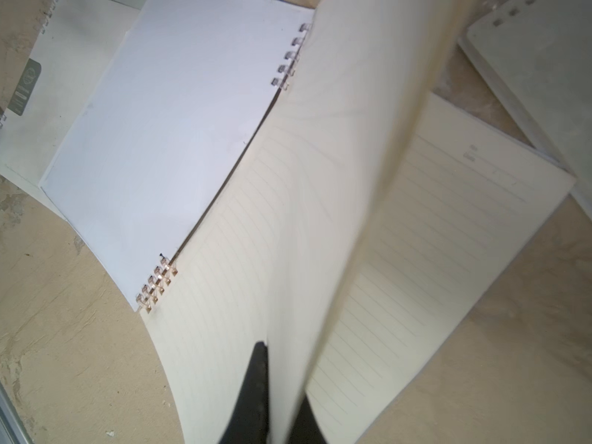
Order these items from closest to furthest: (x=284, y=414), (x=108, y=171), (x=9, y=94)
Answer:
(x=284, y=414) → (x=108, y=171) → (x=9, y=94)

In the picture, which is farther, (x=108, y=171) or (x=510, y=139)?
(x=108, y=171)

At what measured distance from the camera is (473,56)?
17.8 cm

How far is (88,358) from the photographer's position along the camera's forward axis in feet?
0.730

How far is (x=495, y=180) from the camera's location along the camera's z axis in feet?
0.560

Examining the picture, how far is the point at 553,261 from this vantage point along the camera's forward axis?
16.3 centimetres

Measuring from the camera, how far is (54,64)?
9.93 inches

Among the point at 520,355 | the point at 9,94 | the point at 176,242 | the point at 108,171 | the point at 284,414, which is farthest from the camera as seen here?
the point at 9,94

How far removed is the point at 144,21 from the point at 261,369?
12.32 inches

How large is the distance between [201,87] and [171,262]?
14.7 cm

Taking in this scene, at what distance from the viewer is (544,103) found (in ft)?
0.553

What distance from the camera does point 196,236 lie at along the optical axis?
0.203m

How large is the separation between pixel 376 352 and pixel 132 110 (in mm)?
288

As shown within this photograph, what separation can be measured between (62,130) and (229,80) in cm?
19.9

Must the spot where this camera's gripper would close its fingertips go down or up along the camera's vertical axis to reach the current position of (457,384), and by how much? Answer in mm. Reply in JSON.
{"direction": "down", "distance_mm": 44}

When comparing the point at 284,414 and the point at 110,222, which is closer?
the point at 284,414

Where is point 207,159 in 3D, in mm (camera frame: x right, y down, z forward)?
(-76, -50, 206)

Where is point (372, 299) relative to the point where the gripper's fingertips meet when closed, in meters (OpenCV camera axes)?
(0.061, -0.001, 0.082)

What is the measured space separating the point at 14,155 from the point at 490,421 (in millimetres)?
479

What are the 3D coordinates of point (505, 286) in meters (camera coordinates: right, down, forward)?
(0.126, 0.036, 0.167)

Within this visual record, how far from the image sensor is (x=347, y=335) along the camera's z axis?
177 millimetres

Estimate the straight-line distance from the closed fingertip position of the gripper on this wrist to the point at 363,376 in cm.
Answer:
10.6

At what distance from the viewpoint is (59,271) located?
237 mm

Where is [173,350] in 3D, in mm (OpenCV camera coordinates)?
(-105, 102, 203)

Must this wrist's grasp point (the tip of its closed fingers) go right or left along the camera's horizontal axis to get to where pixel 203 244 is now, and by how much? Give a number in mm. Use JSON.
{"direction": "left", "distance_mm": 68}

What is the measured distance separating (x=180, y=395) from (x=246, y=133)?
0.690 feet
